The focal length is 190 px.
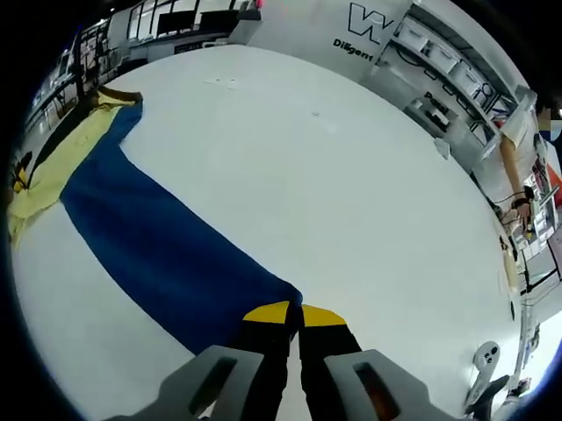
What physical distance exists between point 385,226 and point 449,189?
348mm

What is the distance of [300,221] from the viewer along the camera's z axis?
0.169 metres

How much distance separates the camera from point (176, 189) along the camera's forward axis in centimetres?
14.7

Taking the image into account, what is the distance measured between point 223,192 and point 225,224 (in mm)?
33

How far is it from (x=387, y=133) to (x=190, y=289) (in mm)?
465

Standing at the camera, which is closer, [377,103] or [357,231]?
[357,231]

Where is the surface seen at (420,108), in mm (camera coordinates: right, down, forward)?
(1346, -1169, 1332)

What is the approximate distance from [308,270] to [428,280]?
0.166 metres

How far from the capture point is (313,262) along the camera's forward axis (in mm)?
152

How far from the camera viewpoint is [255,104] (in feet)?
0.846

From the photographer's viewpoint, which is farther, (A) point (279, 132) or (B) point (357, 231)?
(A) point (279, 132)

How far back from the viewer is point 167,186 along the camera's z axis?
0.146 meters

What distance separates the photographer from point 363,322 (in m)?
0.135

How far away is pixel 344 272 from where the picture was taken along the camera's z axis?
0.155 m

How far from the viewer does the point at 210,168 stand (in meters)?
0.169

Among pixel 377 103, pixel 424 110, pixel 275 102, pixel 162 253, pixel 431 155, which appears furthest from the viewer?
pixel 424 110

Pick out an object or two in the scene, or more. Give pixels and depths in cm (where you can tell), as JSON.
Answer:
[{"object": "long blue sleeve", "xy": [158, 246], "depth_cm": 11.4}, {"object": "person", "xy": [518, 140]}, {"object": "lettered wall", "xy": [373, 31]}]

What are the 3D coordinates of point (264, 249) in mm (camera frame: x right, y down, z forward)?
(-22, 24, 146)
